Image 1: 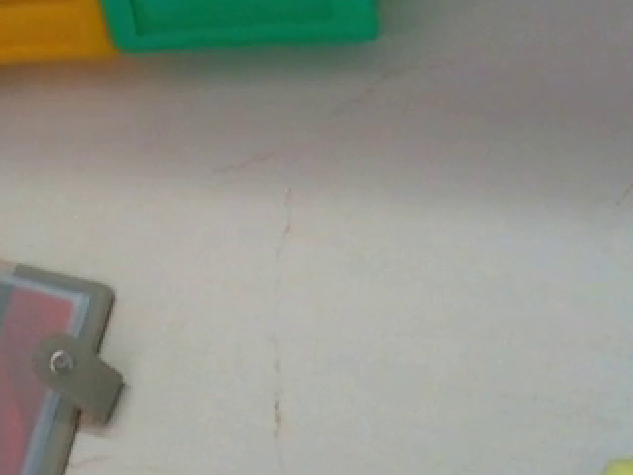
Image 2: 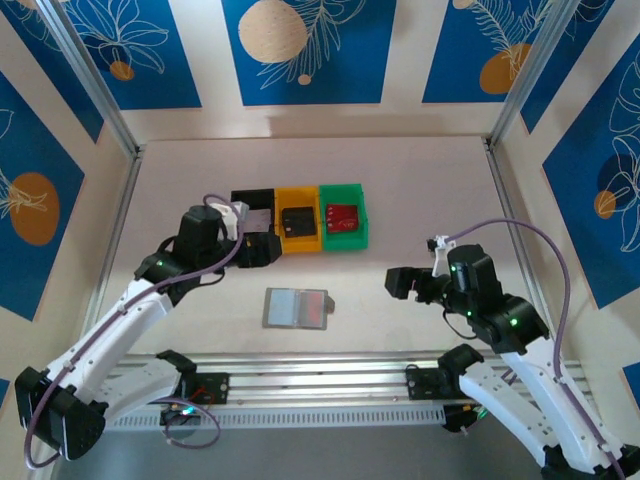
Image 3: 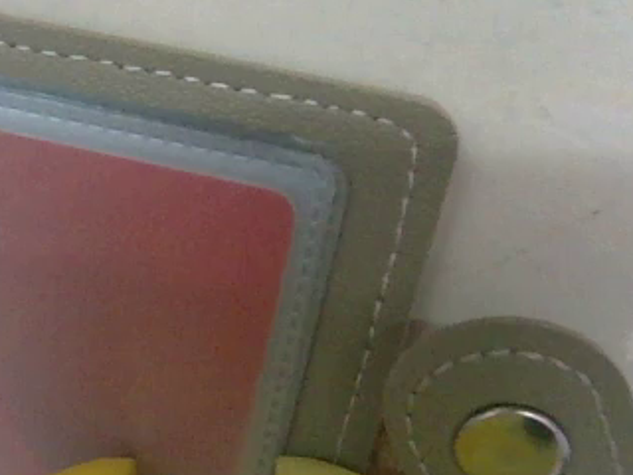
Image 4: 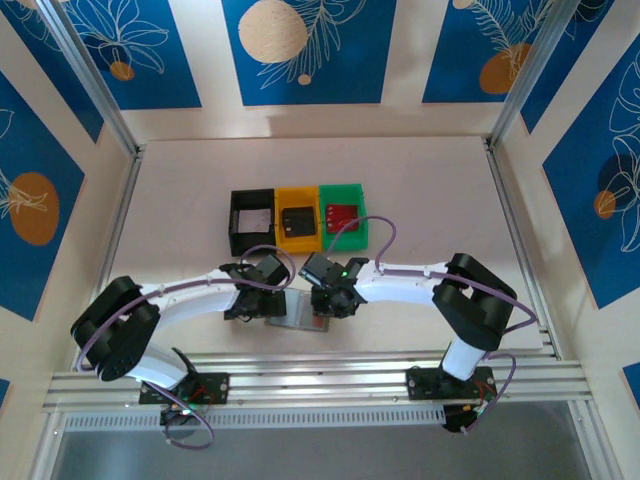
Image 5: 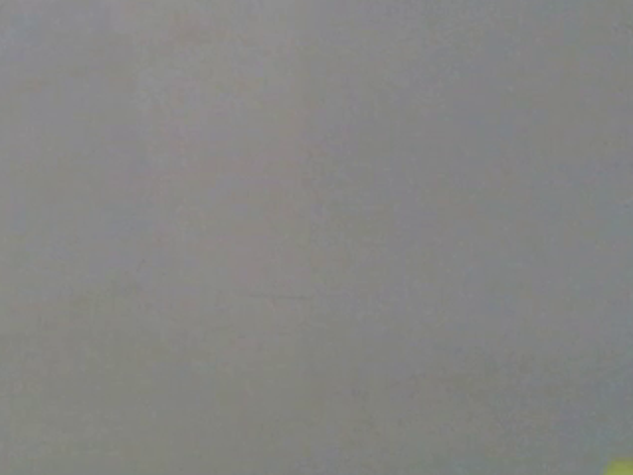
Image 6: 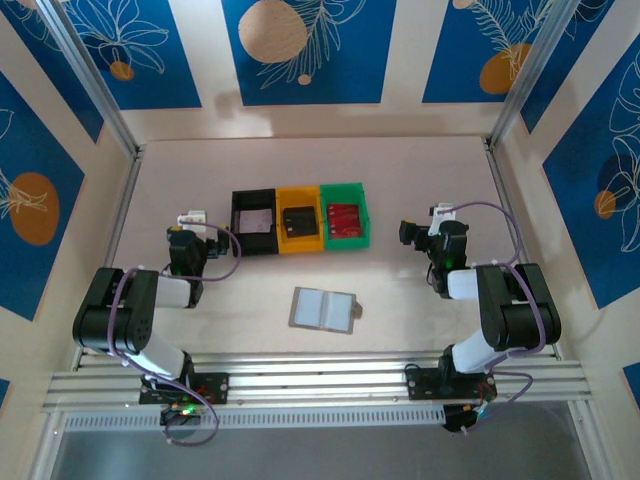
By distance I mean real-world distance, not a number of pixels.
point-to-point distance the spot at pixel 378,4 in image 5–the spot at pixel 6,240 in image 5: 14.3 cm
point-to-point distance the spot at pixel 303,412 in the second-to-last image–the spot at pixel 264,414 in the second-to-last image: 0.9 cm
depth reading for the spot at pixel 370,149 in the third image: 8.0 cm
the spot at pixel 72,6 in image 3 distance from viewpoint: 7.9 cm
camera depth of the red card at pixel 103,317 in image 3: 8.7 cm
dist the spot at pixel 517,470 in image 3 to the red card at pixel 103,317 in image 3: 4.8 cm
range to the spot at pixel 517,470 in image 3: 8.6 cm
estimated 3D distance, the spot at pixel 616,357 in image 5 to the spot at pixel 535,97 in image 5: 8.3 cm
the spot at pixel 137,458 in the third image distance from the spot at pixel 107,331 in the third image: 1.7 cm
